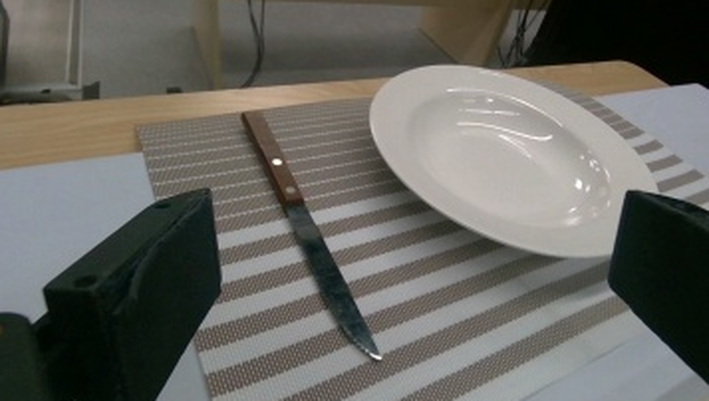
camera depth of the surface at x=259, y=22 (inches): 83
farther of the surface at x=326, y=300 and the surface at x=443, y=159: surface at x=443, y=159
depth of the surface at x=306, y=137 (inches): 13
depth to the surface at x=342, y=356 (inches): 8
camera-nearest of the surface at x=318, y=122 and the surface at x=96, y=24: surface at x=318, y=122
